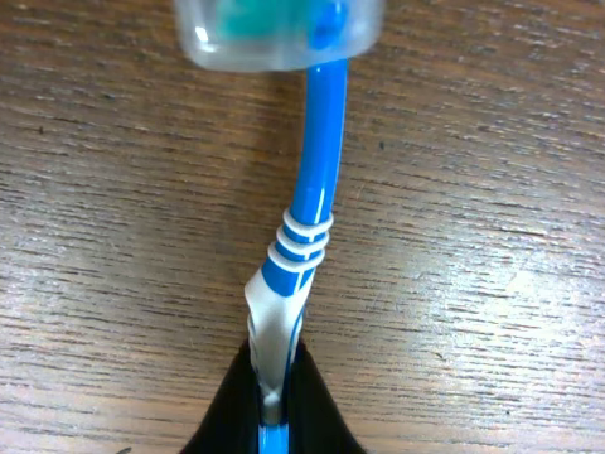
**How much further from the lens than the spot at pixel <125, 245> is the spot at pixel <485, 426> in cm?**
3.5

**So which is further, the spot at pixel <396, 347> or the spot at pixel <382, 106>?**
spot at pixel <396, 347>

